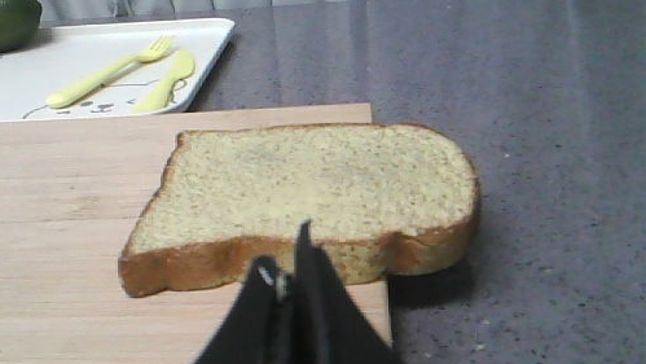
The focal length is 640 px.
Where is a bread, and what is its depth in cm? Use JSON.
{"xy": [389, 193], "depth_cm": 26.2}
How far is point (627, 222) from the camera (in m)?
0.289
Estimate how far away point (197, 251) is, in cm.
24.0
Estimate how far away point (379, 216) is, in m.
0.246
